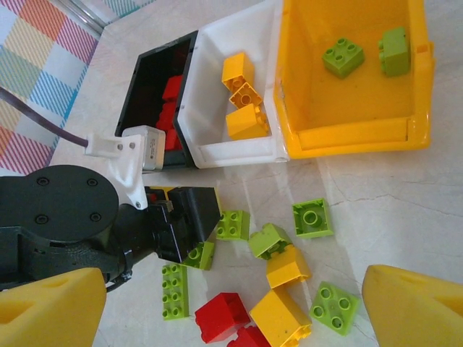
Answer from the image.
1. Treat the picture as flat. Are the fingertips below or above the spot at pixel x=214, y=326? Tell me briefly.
The fingertips appear above the spot at pixel x=214, y=326 in the picture.
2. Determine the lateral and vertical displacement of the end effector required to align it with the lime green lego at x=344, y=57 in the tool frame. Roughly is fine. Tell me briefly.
Move 12 centimeters right and 5 centimeters up.
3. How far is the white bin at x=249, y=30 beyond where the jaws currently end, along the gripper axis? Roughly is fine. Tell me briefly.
33 centimeters more.
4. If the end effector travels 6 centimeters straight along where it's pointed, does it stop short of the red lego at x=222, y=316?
Yes.
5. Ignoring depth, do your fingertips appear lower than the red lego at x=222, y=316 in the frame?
No.
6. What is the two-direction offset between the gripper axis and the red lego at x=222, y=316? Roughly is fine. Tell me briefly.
You'd move 1 centimeter left and 17 centimeters down.
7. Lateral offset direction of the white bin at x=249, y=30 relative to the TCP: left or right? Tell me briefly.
Should be right.
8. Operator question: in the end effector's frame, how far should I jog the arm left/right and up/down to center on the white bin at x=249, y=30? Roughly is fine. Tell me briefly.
Move the gripper 2 centimeters right and 8 centimeters up.
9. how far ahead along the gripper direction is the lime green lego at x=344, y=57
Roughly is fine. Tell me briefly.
About 26 centimeters.
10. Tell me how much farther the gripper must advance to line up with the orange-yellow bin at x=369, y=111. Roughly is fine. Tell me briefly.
Approximately 22 centimeters.
